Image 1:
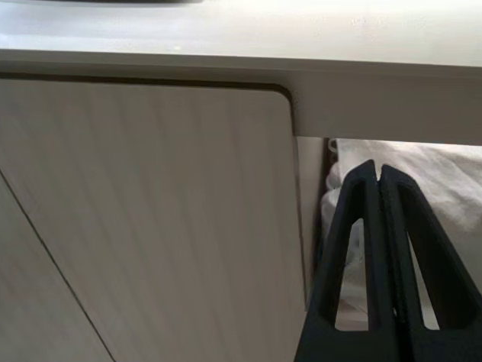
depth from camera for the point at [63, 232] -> 818 mm
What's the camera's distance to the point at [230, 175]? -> 659 mm
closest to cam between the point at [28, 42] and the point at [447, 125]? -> the point at [447, 125]
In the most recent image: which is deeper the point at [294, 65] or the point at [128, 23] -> the point at [128, 23]
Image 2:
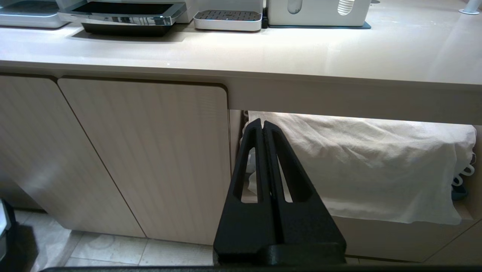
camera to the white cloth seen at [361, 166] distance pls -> 821 mm
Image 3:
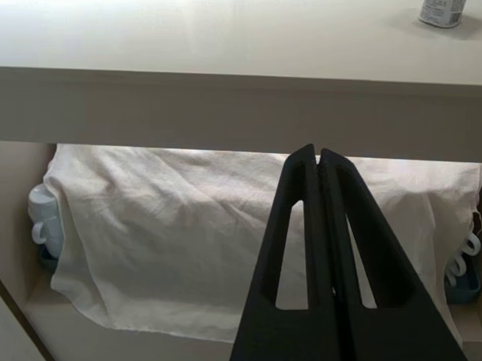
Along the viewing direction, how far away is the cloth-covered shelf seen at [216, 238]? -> 827 mm
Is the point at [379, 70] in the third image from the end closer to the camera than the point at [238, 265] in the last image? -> yep
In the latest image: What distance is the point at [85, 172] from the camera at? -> 873 mm
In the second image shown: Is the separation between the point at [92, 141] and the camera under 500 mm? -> nope
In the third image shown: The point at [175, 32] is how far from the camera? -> 558 mm
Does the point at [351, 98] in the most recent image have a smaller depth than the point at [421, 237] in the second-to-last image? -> yep
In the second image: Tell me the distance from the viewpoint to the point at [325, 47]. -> 610 mm
